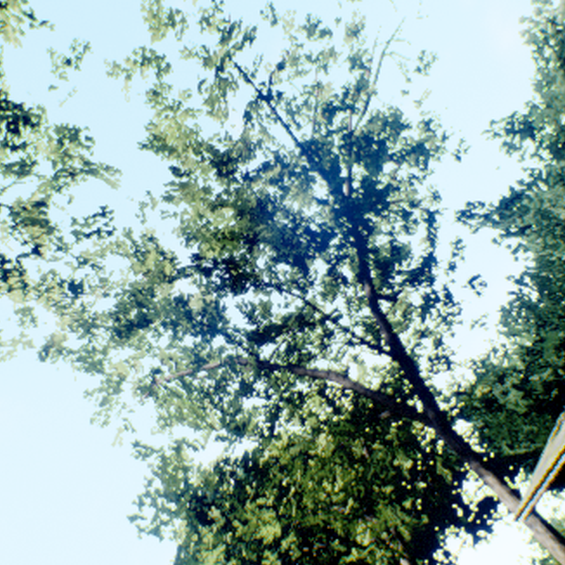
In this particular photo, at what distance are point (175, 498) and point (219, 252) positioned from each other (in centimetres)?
2865

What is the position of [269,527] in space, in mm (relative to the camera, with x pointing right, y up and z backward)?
(-904, -14406, -32696)

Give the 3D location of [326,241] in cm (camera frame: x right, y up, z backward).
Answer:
(144, 142, -1933)

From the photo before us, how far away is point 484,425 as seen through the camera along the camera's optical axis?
5592 centimetres

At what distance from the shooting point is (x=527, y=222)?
120ft

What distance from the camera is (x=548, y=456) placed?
12417 millimetres

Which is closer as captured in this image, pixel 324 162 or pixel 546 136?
pixel 324 162

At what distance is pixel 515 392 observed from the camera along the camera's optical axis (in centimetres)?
5129

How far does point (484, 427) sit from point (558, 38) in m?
35.2

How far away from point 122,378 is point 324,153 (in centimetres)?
1276

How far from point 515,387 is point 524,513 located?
156ft

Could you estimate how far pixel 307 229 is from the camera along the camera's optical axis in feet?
67.0

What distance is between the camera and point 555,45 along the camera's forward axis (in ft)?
124

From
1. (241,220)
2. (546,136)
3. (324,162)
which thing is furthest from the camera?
(546,136)

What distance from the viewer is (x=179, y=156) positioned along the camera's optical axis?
18886 millimetres

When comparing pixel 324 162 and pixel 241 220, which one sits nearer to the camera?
pixel 241 220

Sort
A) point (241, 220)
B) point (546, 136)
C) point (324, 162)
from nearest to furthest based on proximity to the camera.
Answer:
point (241, 220)
point (324, 162)
point (546, 136)

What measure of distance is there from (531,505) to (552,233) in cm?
2268

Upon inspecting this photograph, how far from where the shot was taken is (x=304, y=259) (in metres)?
21.1

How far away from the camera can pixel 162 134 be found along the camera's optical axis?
19319mm

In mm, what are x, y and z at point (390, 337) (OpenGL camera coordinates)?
(3677, -1887, -19608)

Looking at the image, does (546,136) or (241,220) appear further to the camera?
(546,136)

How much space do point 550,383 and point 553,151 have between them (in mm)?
25497
